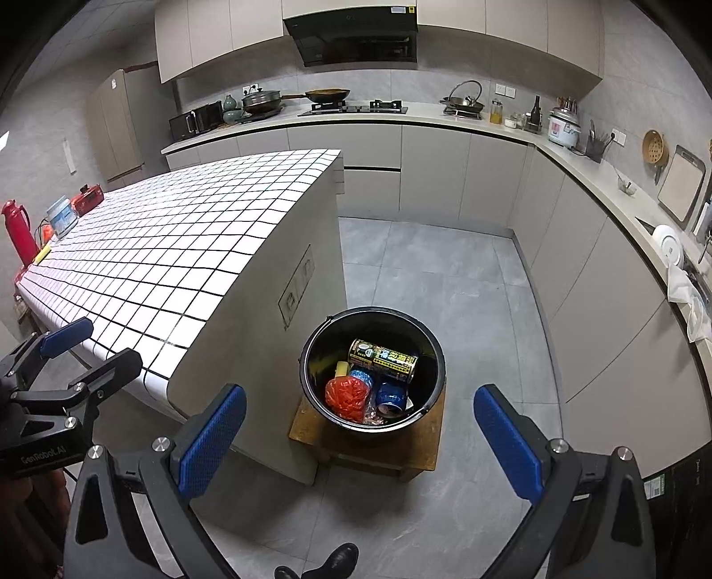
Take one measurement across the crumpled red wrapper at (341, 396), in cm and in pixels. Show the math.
Actual span ≈ 8.0 cm
Edges: (324, 393), (366, 401)
Span in the image = sqrt((366 - 324)^2 + (401 - 393)^2) = 43 px
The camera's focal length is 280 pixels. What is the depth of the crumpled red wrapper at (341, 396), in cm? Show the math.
Depth = focal length * actual span / span in the image = 280 * 8.0 / 43 = 52.1 cm
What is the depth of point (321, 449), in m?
0.573
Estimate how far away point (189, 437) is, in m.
0.070
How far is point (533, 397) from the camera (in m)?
1.010
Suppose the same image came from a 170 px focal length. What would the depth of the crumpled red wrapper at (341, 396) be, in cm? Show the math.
Depth = focal length * actual span / span in the image = 170 * 8.0 / 43 = 31.6 cm
